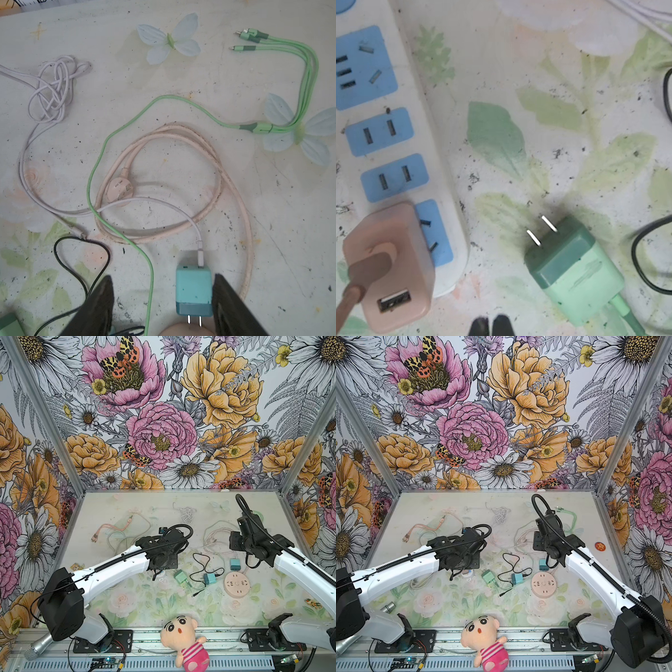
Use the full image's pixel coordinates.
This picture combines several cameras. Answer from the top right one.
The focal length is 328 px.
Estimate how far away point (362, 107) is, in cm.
17.1
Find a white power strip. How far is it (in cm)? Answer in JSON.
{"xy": [371, 98], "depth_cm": 17.1}
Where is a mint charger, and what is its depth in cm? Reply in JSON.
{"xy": [572, 274], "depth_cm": 18.5}
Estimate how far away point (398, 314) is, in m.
0.129
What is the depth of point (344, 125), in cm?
17.1
